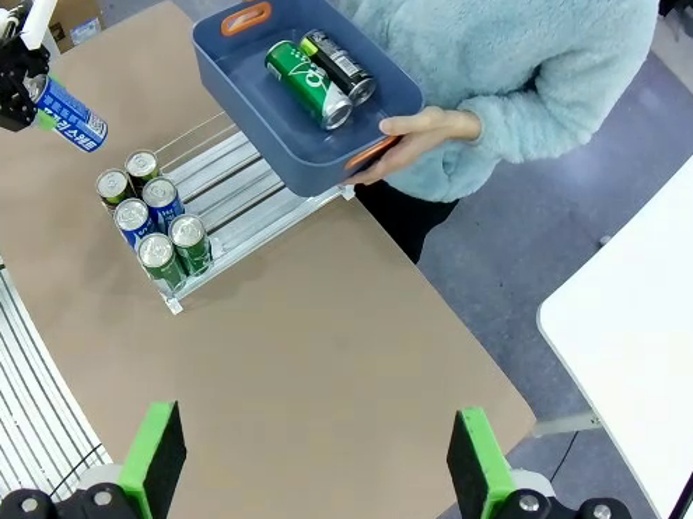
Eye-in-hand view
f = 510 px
Question: Tell me how far into the scene the green can located at [307, 81] sits, measured from the camera. (in meters)
Answer: That's 0.634 m.

Question: Give the depth of the black can located at [340, 65] relative to the camera. (in meters)
Answer: That's 0.642 m.

Question: Please give distance of the spot at pixel [86, 294] from the black can located at [340, 65]. (in meters)
Answer: Just about 0.554 m.

Question: Measured from the camera, is the spot at pixel [559, 312] farther than the spot at pixel [494, 291]? True or false?
Answer: False.

Question: What is the depth value of the spot at pixel [350, 333]? (in meters)
Answer: The depth is 0.808 m.

